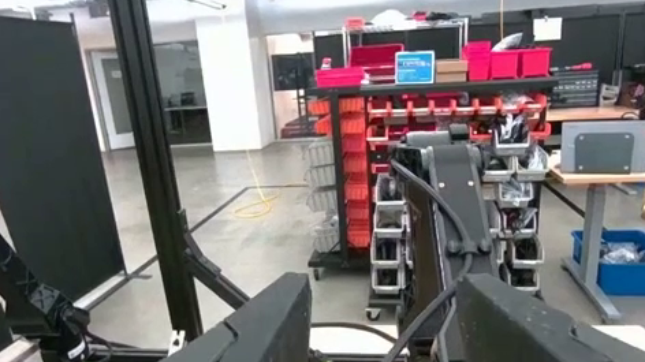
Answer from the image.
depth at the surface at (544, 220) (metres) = 3.69
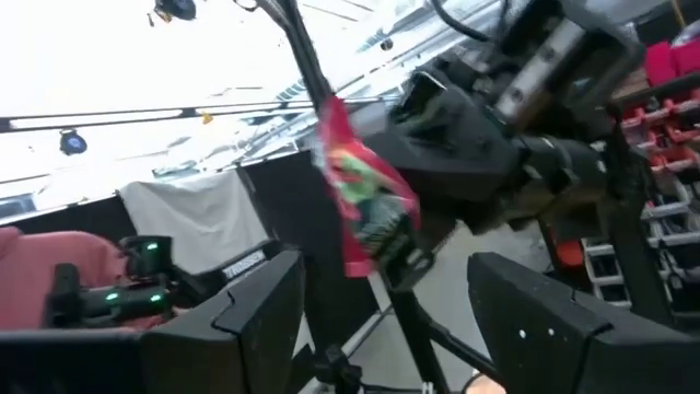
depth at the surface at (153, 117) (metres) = 3.91
